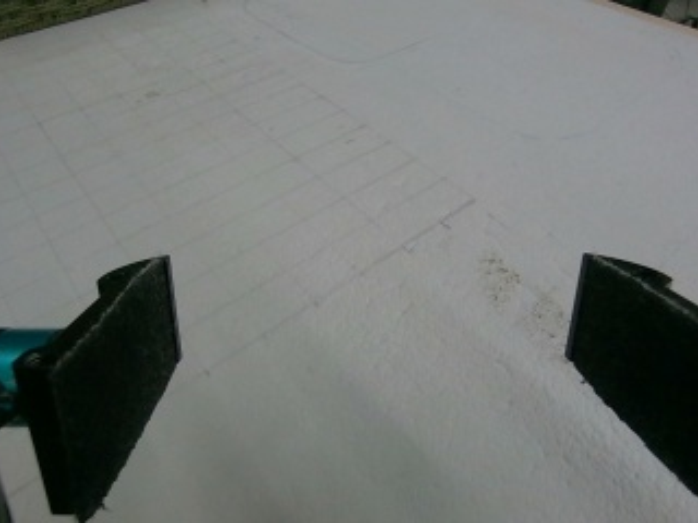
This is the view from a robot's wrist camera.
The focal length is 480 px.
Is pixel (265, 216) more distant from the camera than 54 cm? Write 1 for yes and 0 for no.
0
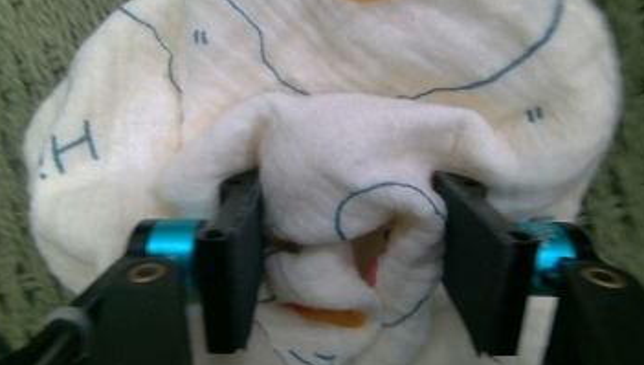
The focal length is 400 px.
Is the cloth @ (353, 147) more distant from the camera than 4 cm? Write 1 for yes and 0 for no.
1
